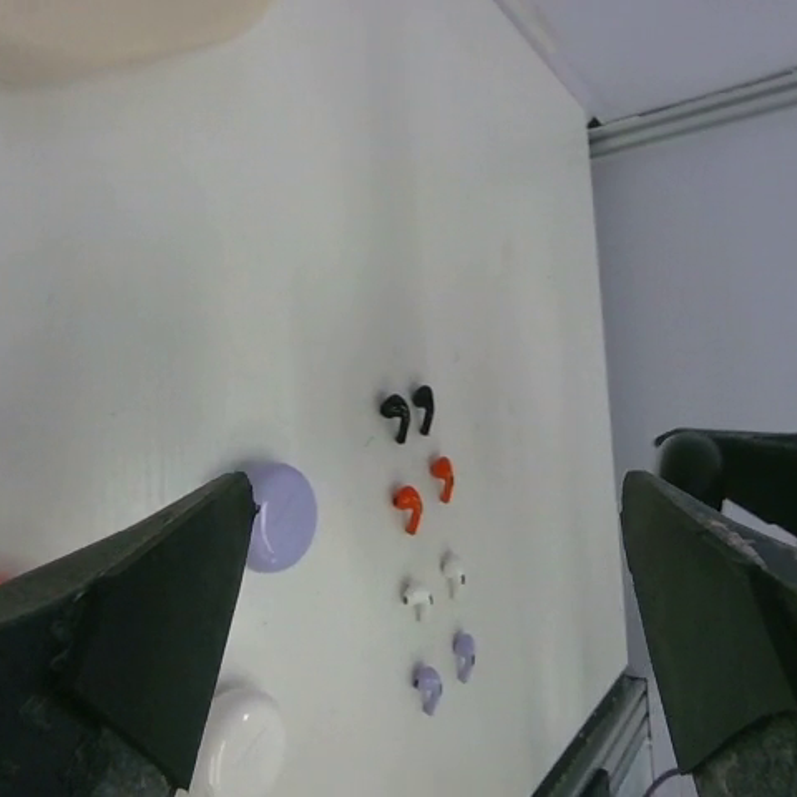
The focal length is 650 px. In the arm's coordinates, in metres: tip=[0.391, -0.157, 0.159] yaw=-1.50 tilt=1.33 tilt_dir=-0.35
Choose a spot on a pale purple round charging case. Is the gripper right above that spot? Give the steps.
Pale purple round charging case: pixel (284, 527)
Going straight down, the gripper lands at: (70, 502)
Gap right in the image ~ 0.087 m
Gap up in the image ~ -0.008 m
Image right, in the arm's axes = (cos(yaw), sin(yaw)) = (cos(-1.50), sin(-1.50)) = (0.071, -0.997)
Image up, in the arm's axes = (-sin(yaw), cos(yaw)) = (0.997, 0.071)
Move = gap right * image right + gap up * image up = 0.087 * (0.071, -0.997) + (-0.008) * (0.997, 0.071) = (-0.002, -0.087) m
Goal = tip + move = (0.391, -0.157) + (-0.002, -0.087) = (0.389, -0.244) m
Length of the move = sqrt((-0.002)**2 + (-0.087)**2) = 0.087 m
Lined up (within 0.02 m)? 0.087 >= 0.02, so no
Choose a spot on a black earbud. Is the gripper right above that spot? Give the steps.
Black earbud: pixel (394, 407)
Going straight down, the gripper lands at: (70, 502)
Gap right in the image ~ 0.187 m
Gap up in the image ~ 0.064 m
Image right, in the arm's axes = (cos(yaw), sin(yaw)) = (cos(-1.50), sin(-1.50)) = (0.071, -0.997)
Image up, in the arm's axes = (-sin(yaw), cos(yaw)) = (0.997, 0.071)
Move = gap right * image right + gap up * image up = 0.187 * (0.071, -0.997) + 0.064 * (0.997, 0.071) = (0.077, -0.182) m
Goal = tip + move = (0.391, -0.157) + (0.077, -0.182) = (0.468, -0.339) m
Length of the move = sqrt(0.077**2 + (-0.182)**2) = 0.198 m
Lined up (within 0.02 m)? 0.198 >= 0.02, so no
